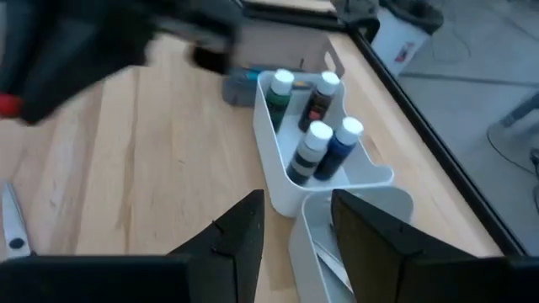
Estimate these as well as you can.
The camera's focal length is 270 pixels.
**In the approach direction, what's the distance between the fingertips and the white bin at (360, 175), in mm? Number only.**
244

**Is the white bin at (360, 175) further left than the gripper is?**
no

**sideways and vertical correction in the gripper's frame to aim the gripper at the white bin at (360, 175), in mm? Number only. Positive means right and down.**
(113, 105)

